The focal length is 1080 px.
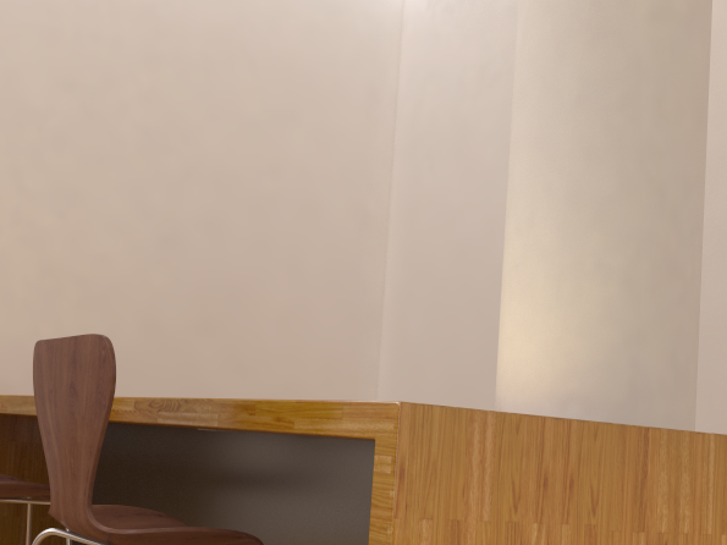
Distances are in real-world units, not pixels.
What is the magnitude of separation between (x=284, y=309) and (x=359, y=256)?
556 mm

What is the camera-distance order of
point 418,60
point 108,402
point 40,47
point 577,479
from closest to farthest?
point 577,479
point 108,402
point 40,47
point 418,60

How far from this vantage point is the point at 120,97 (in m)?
5.10

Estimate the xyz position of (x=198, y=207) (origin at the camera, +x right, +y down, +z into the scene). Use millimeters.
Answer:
(-806, -319, 5277)

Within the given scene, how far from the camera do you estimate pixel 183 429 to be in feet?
11.6

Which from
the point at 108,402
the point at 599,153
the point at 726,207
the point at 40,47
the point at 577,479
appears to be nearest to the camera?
the point at 577,479

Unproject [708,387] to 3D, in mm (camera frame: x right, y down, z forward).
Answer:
(1262, 427, 4064)

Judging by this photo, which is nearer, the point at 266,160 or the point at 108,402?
the point at 108,402

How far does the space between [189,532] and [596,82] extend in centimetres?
130

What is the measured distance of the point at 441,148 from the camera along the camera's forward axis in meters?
5.63

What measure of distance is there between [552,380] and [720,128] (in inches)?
89.9

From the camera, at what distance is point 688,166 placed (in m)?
2.36

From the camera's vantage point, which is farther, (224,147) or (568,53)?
(224,147)

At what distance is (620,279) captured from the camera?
7.44ft

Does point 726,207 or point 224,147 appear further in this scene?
point 224,147

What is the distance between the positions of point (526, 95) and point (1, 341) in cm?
302

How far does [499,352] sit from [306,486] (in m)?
0.73

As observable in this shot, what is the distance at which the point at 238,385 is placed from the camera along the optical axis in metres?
5.31

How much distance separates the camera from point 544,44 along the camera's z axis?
2431mm

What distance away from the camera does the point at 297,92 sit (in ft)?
18.6

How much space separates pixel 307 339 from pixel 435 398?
2.40 feet

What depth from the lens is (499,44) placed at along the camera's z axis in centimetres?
537

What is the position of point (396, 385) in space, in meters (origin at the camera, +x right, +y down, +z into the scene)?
(0.17, 0.59, 5.65)
